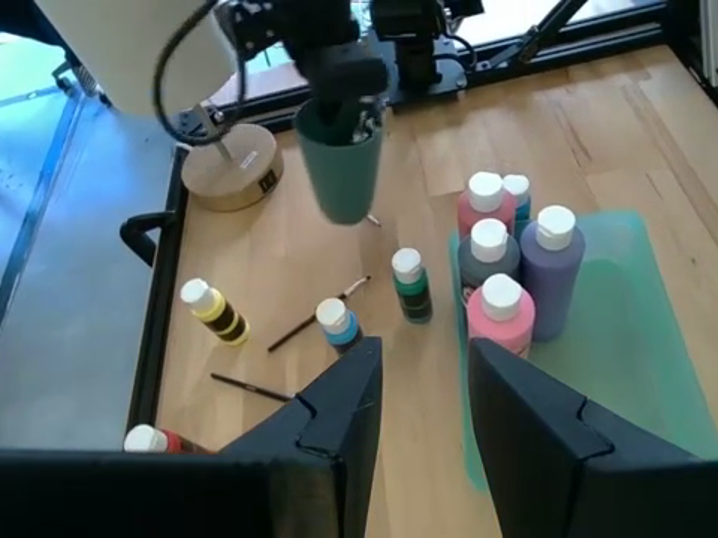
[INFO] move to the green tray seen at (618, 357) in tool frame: 217 mm right / 176 mm down / 308 mm forward.
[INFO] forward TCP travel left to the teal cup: 356 mm.
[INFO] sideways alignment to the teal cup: 45 mm left.
